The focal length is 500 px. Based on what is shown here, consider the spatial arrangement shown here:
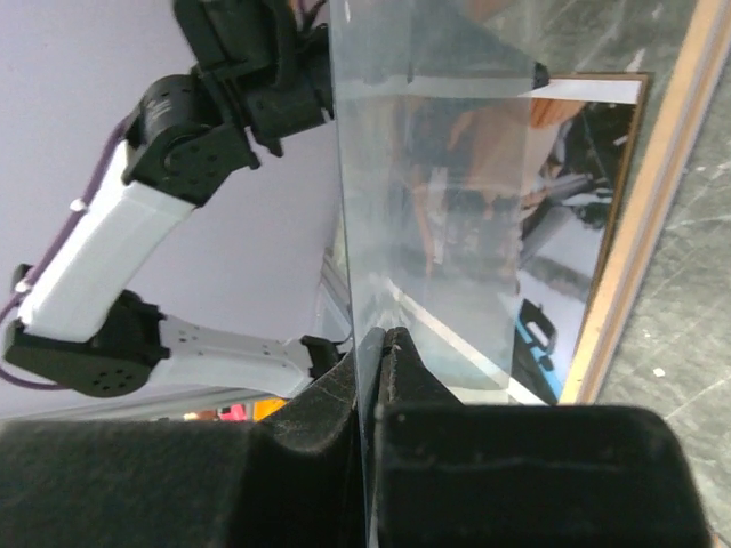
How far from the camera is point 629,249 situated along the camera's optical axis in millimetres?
354

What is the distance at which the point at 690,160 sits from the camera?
318 millimetres

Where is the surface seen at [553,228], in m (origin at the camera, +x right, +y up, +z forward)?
(0.167, 0.040, 0.428)

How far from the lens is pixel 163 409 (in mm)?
899

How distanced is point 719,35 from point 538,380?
0.305 m

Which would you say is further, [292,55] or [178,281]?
[178,281]

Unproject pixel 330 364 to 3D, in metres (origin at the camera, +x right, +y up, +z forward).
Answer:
(-0.046, -0.123, 0.677)

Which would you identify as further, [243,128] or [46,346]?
[46,346]

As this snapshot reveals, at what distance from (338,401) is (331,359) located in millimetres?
606

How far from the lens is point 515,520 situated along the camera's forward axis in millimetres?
29

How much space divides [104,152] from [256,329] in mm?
612

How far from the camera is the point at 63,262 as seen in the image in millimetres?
402

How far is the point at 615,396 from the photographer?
38.2 cm

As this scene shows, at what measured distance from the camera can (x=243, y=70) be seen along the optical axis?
0.330m

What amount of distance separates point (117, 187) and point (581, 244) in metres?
0.360

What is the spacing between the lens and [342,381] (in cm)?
9.8

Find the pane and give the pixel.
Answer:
[428,171]
